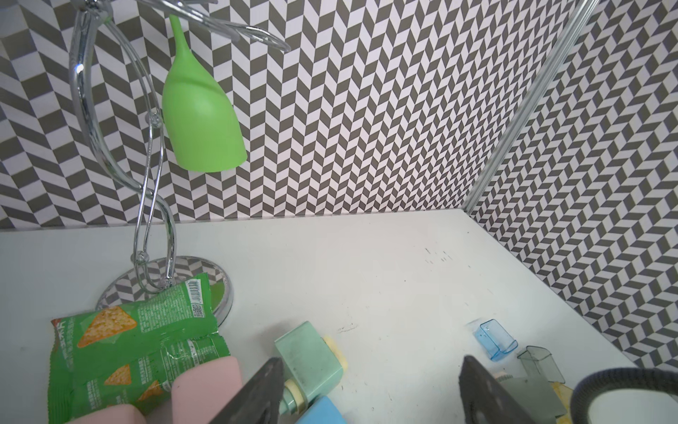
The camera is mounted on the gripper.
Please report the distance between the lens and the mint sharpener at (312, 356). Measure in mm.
295 mm
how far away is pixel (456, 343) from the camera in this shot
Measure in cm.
43.2 cm
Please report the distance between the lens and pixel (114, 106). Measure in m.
0.334 m
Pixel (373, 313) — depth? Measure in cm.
43.1 cm
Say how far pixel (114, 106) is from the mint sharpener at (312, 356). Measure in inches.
16.6 in
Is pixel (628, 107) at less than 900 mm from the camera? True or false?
true
